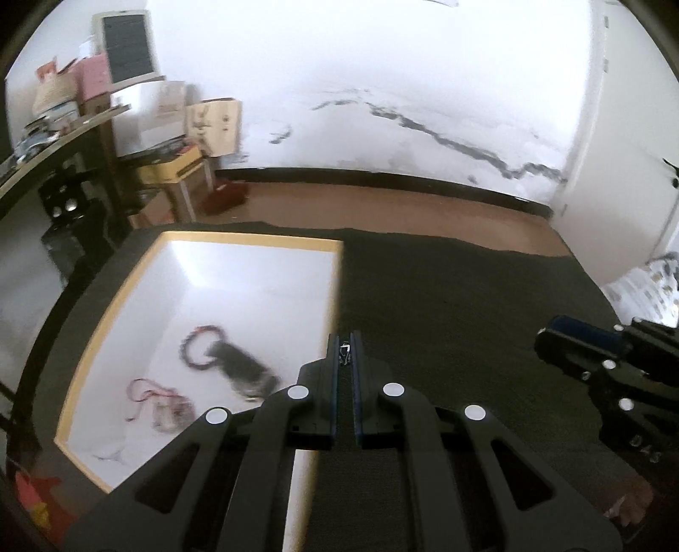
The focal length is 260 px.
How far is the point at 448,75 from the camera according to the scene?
3.421ft

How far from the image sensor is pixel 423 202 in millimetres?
1489

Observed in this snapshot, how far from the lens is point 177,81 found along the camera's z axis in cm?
85.1

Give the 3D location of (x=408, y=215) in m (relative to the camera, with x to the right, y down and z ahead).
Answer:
(0.376, -0.330, 1.381)

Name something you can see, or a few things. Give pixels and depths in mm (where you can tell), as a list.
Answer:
- dark beaded bracelet (202, 346)
- monitor (127, 47)
- yellow box (204, 242): 301 mm
- door (628, 128)
- table (446, 297): 379 mm
- red corded charm (159, 401): 232 mm

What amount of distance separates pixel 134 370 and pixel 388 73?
5.142ft

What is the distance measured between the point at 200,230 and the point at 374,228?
0.923m

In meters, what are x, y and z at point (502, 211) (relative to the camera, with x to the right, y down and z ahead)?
(1.127, -0.445, 1.526)

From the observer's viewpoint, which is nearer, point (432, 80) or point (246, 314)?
point (246, 314)

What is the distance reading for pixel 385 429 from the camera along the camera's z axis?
0.066m

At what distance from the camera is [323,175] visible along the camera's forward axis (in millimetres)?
1543

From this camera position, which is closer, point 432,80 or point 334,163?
point 432,80

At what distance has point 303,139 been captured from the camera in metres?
1.392

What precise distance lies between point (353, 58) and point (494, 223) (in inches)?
50.24

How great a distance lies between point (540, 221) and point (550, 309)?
166.0cm

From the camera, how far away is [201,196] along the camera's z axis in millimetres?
1279

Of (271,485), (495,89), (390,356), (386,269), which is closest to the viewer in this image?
(271,485)

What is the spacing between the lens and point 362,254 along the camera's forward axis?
1.450 feet
